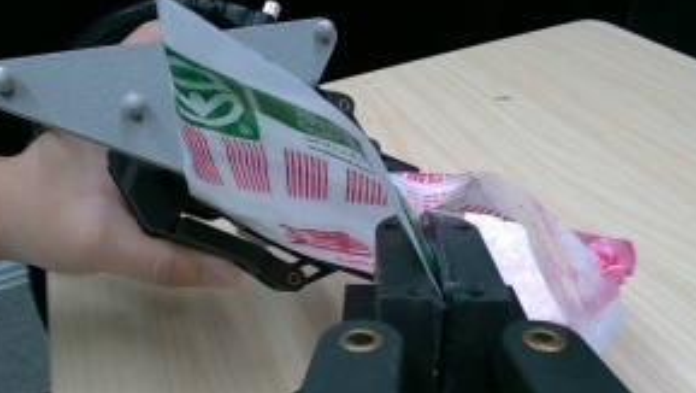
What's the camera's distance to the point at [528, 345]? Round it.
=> about 3 inches
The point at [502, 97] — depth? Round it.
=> about 19 inches
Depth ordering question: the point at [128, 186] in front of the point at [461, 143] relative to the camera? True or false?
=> true
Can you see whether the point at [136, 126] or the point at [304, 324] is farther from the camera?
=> the point at [304, 324]
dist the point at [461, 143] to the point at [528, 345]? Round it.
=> about 14 inches
